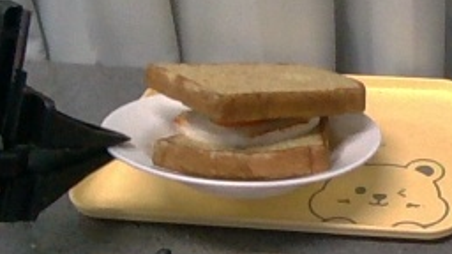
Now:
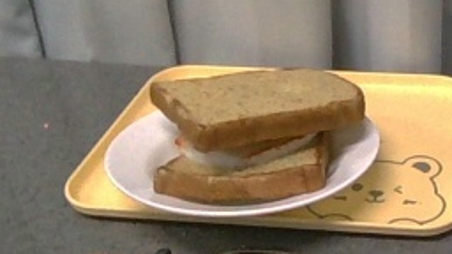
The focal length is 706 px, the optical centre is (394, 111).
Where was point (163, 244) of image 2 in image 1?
[164, 245]
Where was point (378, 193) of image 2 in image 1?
[382, 196]
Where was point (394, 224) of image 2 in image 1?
[397, 228]
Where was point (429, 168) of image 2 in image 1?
[432, 171]
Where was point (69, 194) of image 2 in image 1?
[74, 197]
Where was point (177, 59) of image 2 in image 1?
[181, 59]
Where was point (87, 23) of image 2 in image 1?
[91, 25]
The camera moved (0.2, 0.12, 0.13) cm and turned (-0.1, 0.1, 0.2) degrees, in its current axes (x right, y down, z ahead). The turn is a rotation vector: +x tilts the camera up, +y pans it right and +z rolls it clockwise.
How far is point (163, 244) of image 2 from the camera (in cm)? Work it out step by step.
Match in image 1: (164, 245)
Lens distortion: small
Corrected for the turn = (164, 245) rotated by (0.1, -0.1, -0.2) degrees = (163, 245)
Shift in y = 245 - 244 = 1 px, too small to triangulate
Depth by eye ≈ 51.2 cm
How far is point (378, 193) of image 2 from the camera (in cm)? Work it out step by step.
Match in image 1: (382, 196)
Lens distortion: small
Corrected for the turn = (382, 196) rotated by (0.1, -0.1, -0.2) degrees = (381, 195)
Shift in x = 381 - 378 = 3 px, too small to triangulate
Depth by eye ≈ 55.1 cm
